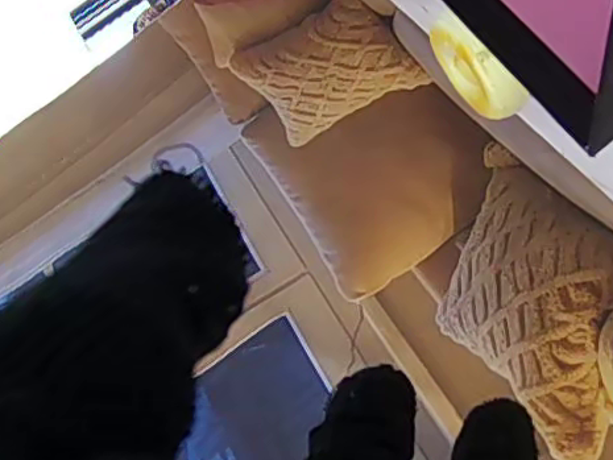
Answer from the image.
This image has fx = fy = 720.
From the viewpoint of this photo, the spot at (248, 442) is 65.3 cm away.
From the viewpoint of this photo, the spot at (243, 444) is 65.6 cm away.
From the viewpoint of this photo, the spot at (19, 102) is 428.7 cm away.
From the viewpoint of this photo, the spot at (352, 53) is 88.5 cm away.
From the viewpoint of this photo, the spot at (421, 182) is 72.1 cm away.
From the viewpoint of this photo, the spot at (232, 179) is 84.3 cm away.
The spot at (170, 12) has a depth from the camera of 100.6 cm.
